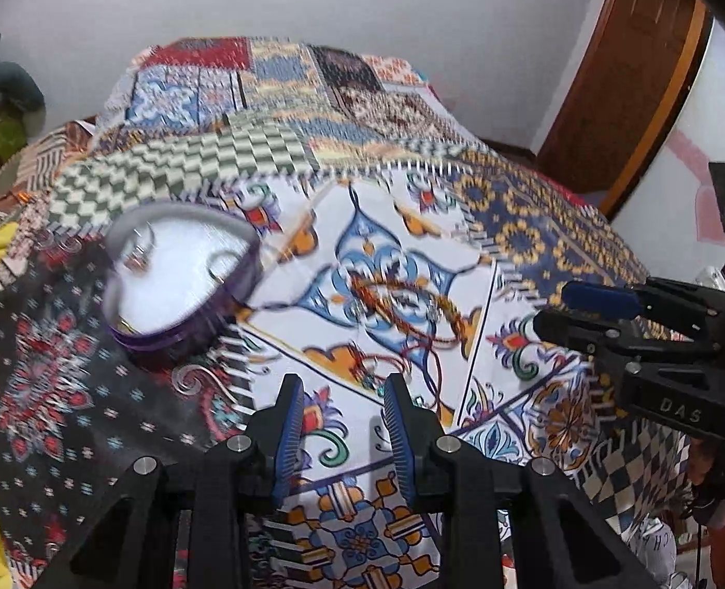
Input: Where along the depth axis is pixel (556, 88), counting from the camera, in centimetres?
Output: around 152.5 centimetres
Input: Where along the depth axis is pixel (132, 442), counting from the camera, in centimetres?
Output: around 10.9 centimetres
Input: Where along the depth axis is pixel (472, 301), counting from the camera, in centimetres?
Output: around 21.7 centimetres
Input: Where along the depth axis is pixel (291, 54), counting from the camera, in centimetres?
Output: around 55.6 centimetres
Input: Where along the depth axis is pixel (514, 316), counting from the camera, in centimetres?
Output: around 20.1 centimetres
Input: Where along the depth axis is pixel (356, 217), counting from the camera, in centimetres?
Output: around 22.0 centimetres
